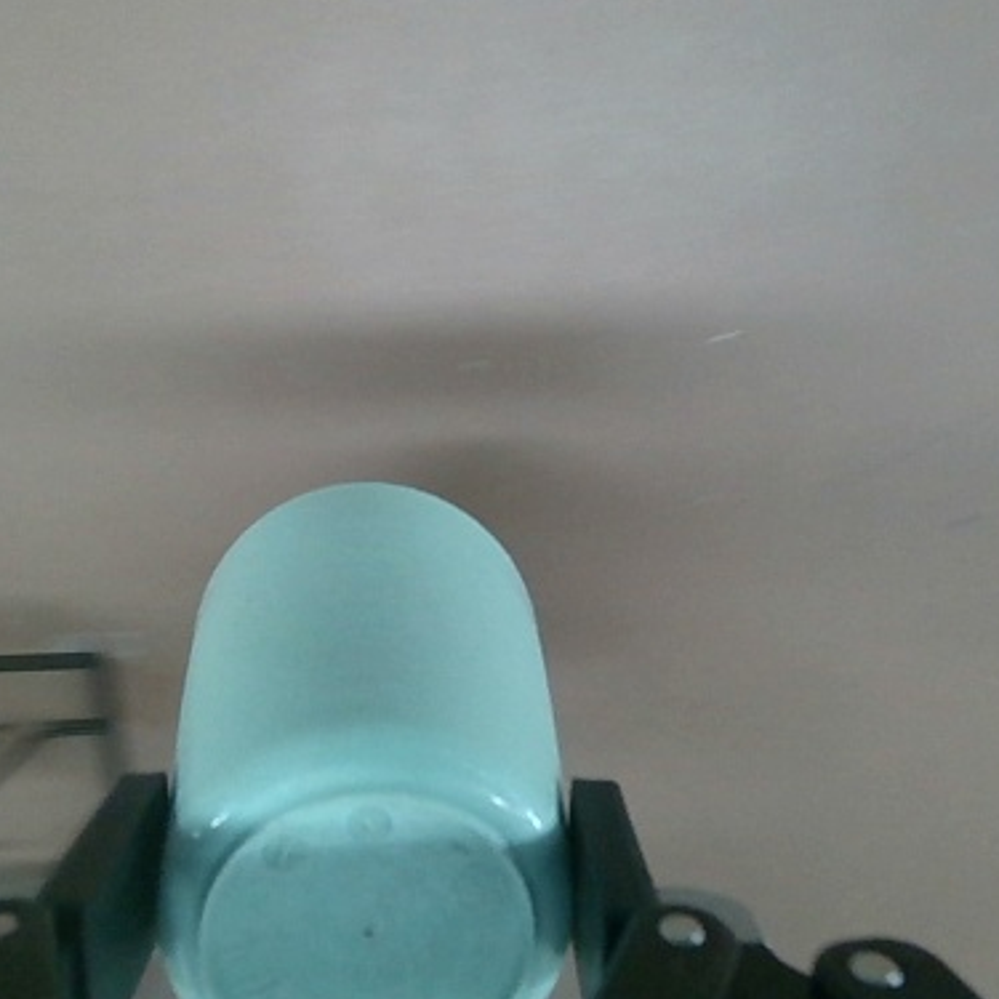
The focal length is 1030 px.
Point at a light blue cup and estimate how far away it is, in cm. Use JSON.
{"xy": [363, 901], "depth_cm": 13.6}
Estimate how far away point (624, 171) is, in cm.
34.9
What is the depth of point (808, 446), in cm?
36.4
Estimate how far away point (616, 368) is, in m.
0.362
